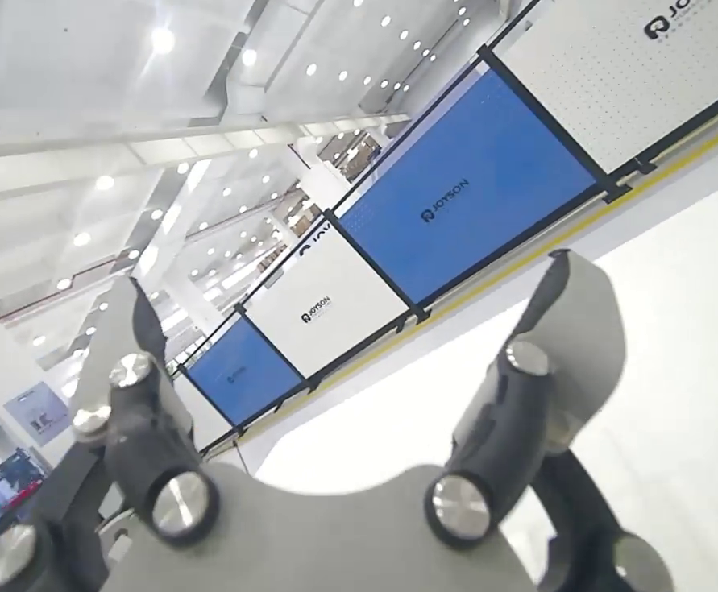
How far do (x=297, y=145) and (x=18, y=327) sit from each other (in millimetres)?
7147

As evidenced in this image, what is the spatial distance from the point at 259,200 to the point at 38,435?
619.7cm

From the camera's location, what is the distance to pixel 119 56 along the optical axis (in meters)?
5.318

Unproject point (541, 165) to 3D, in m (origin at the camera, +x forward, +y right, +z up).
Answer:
(2.134, 1.074, 0.782)

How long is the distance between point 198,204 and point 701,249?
8.722m

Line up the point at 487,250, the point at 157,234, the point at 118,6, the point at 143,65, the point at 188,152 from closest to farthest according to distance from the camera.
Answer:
the point at 487,250
the point at 118,6
the point at 143,65
the point at 188,152
the point at 157,234

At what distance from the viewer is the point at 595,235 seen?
1.898 metres

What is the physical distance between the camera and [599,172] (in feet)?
6.741

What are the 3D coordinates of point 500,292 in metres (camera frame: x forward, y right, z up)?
(2.181, 0.829, 0.038)

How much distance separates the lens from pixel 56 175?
4.935 metres

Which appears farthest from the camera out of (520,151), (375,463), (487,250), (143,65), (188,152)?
(188,152)

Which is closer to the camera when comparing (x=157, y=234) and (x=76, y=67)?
(x=76, y=67)

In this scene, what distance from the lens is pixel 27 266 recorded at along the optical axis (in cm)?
626.3

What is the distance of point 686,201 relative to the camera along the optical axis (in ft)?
5.154

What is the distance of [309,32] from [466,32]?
4.219 m

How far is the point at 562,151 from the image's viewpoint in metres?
2.068

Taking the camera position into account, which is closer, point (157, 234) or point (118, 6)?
point (118, 6)

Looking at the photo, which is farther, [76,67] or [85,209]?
[85,209]

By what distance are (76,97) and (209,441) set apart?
5.874m

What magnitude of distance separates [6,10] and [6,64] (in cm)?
72.8

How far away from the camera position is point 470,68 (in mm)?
2014

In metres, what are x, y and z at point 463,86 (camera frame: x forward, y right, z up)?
(2.069, 0.629, 1.252)

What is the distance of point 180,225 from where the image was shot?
783.5 cm
